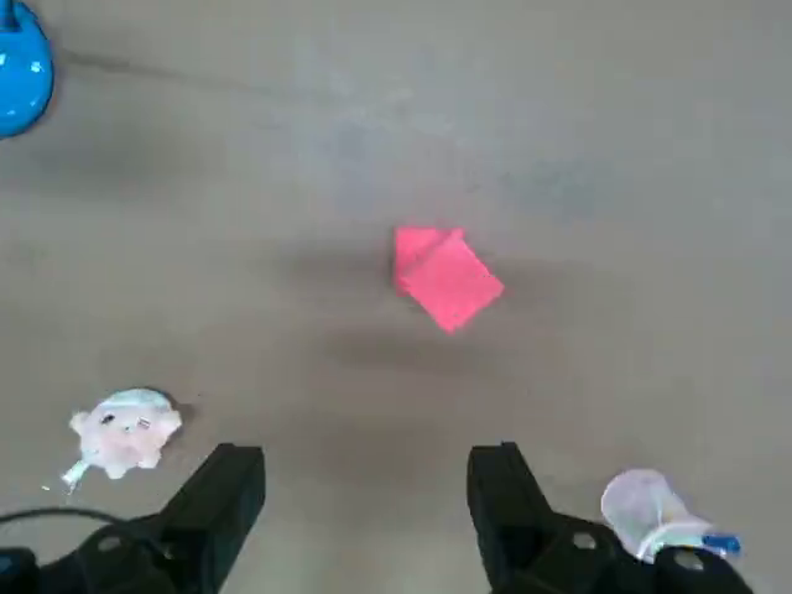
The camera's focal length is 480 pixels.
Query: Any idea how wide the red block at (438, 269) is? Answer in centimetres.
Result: 5.9
